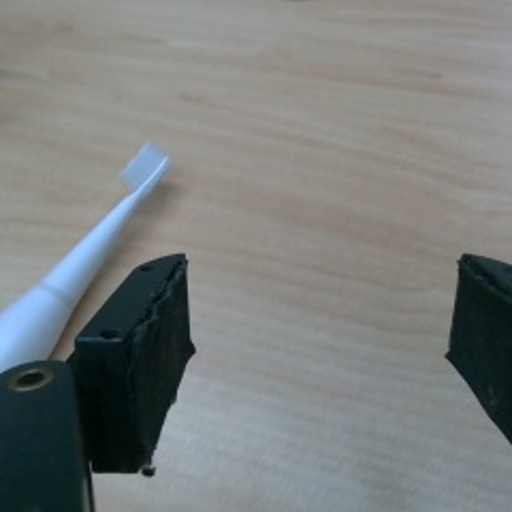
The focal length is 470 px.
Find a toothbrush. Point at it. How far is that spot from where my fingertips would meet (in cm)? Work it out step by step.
Where the fingertips would meet: at (317, 282), depth ≈ 11.2 cm
Toothbrush: at (16, 340), depth ≈ 15.7 cm
Ahead = object depth - fingertip depth = 15.7 - 11.2 = 4.5 cm
Right of the fingertips ≈ -9.9 cm
Down from the fingertips ≈ 2.2 cm
Total distance = sqrt(ahead^2 + right^2 + down^2) = sqrt(4.5^2 + (-9.9)^2 + 2.2^2) = 11.1 cm
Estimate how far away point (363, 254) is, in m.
0.194
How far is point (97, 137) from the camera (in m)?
0.245
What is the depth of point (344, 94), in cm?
26.2
